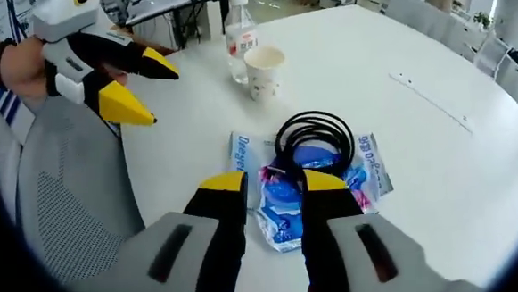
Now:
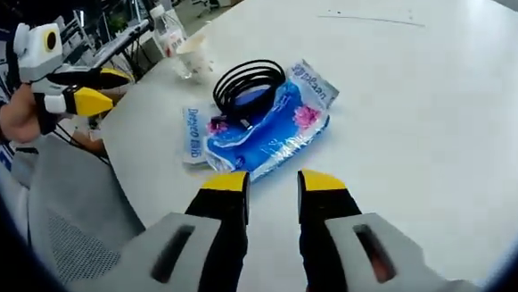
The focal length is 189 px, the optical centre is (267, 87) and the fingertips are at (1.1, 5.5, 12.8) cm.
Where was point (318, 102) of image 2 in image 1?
[372, 190]
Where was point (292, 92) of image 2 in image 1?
[361, 180]
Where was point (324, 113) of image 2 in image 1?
[373, 206]
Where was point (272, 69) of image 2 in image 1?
[343, 132]
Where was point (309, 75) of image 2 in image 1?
[374, 157]
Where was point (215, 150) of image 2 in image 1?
[267, 212]
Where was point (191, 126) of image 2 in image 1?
[238, 160]
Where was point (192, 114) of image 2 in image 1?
[242, 144]
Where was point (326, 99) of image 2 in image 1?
[380, 191]
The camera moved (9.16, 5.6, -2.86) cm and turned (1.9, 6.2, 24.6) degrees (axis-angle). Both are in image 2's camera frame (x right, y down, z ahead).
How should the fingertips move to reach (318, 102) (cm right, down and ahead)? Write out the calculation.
Match in image 1: (372, 190)
Lens distortion: too large to triangulate
Depth: about 20.8 cm
Right of the camera = (x - centre x) * depth / focal length = (318 - 267) * 20.8 / 189 = 5.6 cm
Down from the camera = (y - centre y) * depth / focal length = (102 - 87) * 20.8 / 189 = 1.7 cm
From the fingertips = (right, down, depth) - fingertips = (5.6, 1.7, 20.8) - (1.1, 5.5, 12.8) = (4.5, -3.8, 8.0) cm
Between the fingers? no
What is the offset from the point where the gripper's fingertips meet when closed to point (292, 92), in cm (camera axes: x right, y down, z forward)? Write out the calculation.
Match in image 1: (361, 180)
Lens distortion: too large to triangulate
Depth: about 21.7 cm
Right of the camera = (x - centre x) * depth / focal length = (292 - 267) * 21.7 / 189 = 2.9 cm
Down from the camera = (y - centre y) * depth / focal length = (92 - 87) * 21.7 / 189 = 0.6 cm
From the fingertips = (right, down, depth) - fingertips = (2.9, 0.6, 21.7) - (1.1, 5.5, 12.8) = (1.8, -4.9, 8.9) cm
Between the fingers? no
